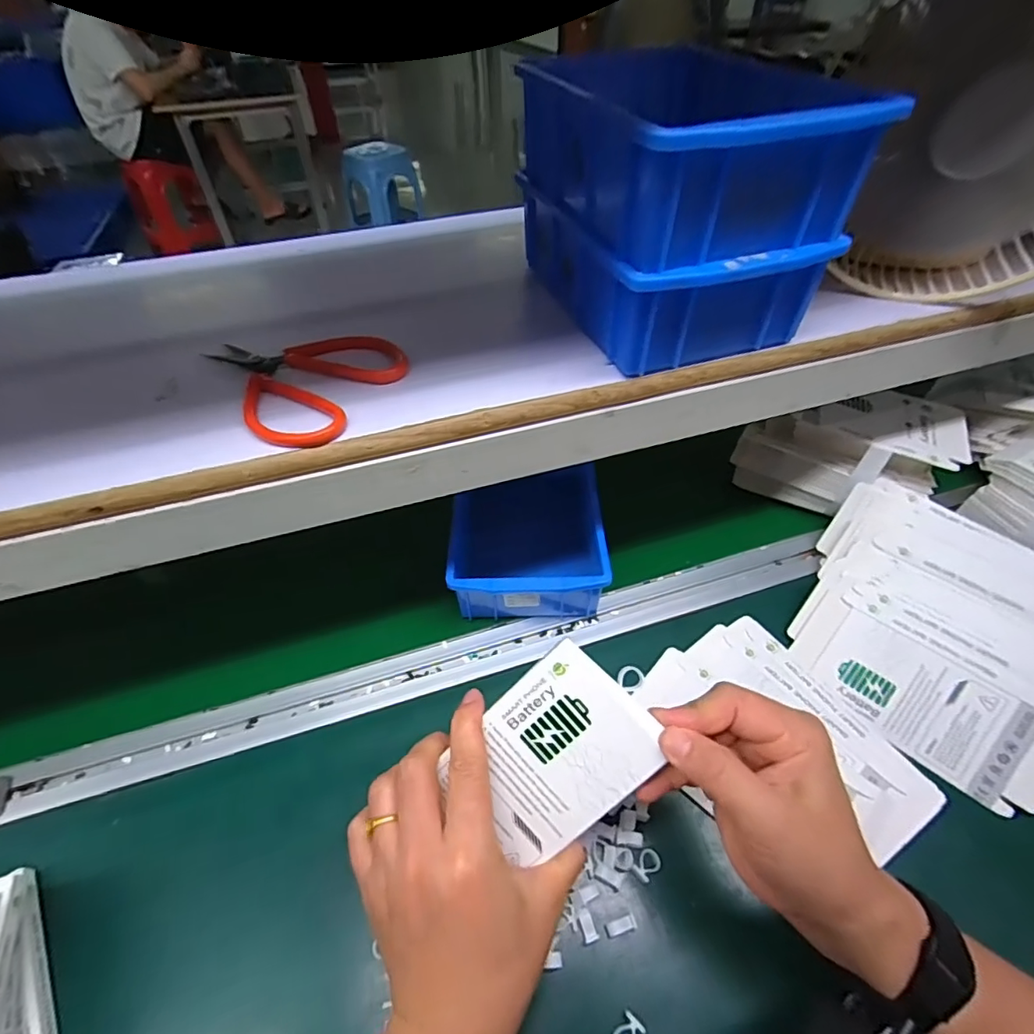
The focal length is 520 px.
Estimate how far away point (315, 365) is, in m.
0.305
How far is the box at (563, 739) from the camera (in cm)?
26.9
